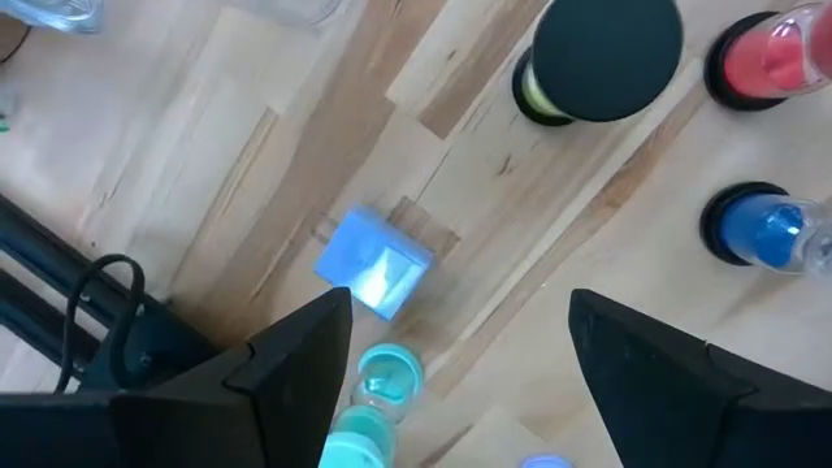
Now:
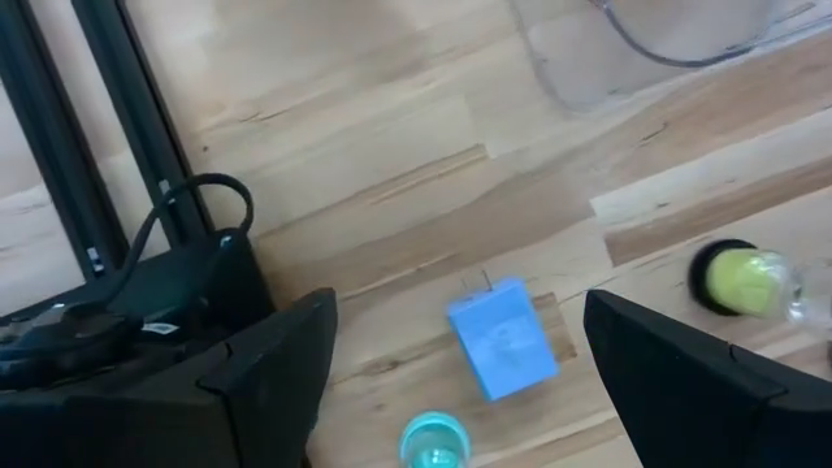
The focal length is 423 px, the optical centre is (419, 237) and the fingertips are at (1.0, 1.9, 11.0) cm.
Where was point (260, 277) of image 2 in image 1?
[183, 322]
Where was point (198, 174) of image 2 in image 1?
[92, 263]
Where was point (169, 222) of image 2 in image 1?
[95, 312]
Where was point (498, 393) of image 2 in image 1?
[391, 313]
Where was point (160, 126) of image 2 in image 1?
[45, 244]
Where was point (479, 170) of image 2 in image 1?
[277, 135]
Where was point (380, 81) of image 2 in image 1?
[165, 105]
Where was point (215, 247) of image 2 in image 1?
[132, 318]
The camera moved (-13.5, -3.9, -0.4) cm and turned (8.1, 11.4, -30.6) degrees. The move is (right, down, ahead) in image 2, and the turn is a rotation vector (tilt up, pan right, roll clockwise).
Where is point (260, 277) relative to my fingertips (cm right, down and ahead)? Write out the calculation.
Same point in image 1: (183, 322)
Lens distortion: small
Without the rotation = (183, 322) rotated by (-8.1, -11.4, 30.6) degrees = (24, 219)
Parallax in x = 24 - 260 = -236 px
Pixels from centre = 24 - 419 = -395 px
Depth = (focal length · move right - pixels from centre · move ahead) / parallax = (423 · (-13.5) - (-395) · (-0.4)) / (-236) = (-5710.5 - 158) / (-236) = -5868.5 / (-236) = 24.9 cm
Right of the camera = (x - centre x) · depth / focal length = (260 - 419) · 24.9 / 423 = -9.4 cm
Down from the camera = (y - centre y) · depth / focal length = (277 - 237) · 24.9 / 423 = 2.4 cm
From the fingertips = (right, down, depth) - fingertips = (-9.4, 2.4, 24.9) - (1.0, 1.9, 11.0) = (-10.4, 0.5, 13.9) cm
Is that point where the fingertips would close? no
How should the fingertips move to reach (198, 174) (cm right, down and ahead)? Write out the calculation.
Same point in image 1: (92, 263)
Lens distortion: small
Without the rotation = (92, 263) rotated by (-8.1, -11.4, 30.6) degrees = (-35, 104)
Parallax in x = -35 - 198 = -233 px
Pixels from centre = -35 - 419 = -454 px
Depth = (focal length · move right - pixels from centre · move ahead) / parallax = (423 · (-13.5) - (-454) · (-0.4)) / (-233) = (-5710.5 - 181.6) / (-233) = -5892.1 / (-233) = 25.3 cm
Right of the camera = (x - centre x) · depth / focal length = (198 - 419) · 25.3 / 423 = -13.2 cm
Down from the camera = (y - centre y) · depth / focal length = (174 - 237) · 25.3 / 423 = -3.8 cm
From the fingertips = (right, down, depth) - fingertips = (-13.2, -3.8, 25.3) - (1.0, 1.9, 11.0) = (-14.2, -5.7, 14.3) cm
Is that point where the fingertips would close? no
